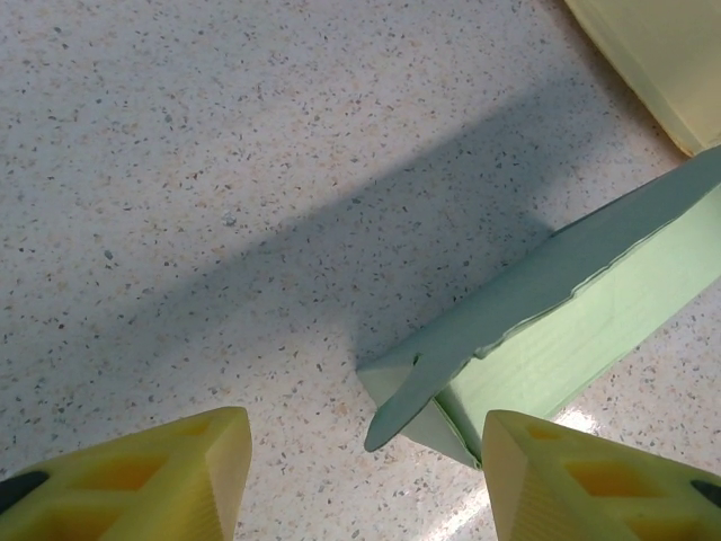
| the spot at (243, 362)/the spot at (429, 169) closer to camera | the spot at (243, 362) |
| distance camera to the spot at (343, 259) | 9.7in |
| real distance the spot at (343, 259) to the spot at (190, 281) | 3.2in |
